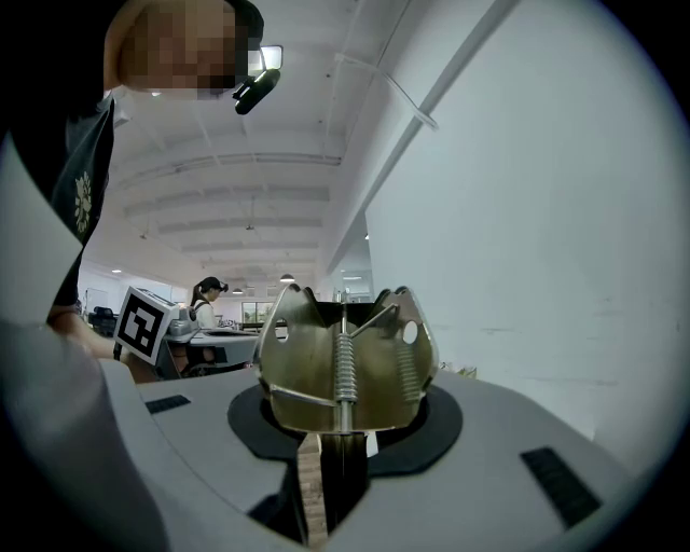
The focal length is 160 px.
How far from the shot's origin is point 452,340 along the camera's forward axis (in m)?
0.620

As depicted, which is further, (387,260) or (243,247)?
(243,247)

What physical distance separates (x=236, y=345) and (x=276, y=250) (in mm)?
5563

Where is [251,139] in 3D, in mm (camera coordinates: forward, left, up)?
(1735, 1370, 1927)

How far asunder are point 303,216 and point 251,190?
1591mm

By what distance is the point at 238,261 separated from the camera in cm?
513.4

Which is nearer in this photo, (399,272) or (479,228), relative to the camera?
(479,228)

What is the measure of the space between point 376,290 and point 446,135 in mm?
1191

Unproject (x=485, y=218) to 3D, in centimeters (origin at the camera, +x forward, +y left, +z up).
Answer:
(47.2, -50.8, 20.3)

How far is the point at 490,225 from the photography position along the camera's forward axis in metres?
0.459

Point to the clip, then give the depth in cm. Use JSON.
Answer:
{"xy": [346, 355], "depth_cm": 10.3}

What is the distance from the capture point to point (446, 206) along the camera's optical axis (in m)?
0.649

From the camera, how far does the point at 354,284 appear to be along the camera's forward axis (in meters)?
5.393

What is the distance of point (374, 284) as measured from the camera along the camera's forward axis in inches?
56.73

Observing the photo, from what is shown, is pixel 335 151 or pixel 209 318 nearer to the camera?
pixel 209 318

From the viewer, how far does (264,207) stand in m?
3.616

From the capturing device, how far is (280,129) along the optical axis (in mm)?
1763

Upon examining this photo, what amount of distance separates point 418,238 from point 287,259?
17.556ft
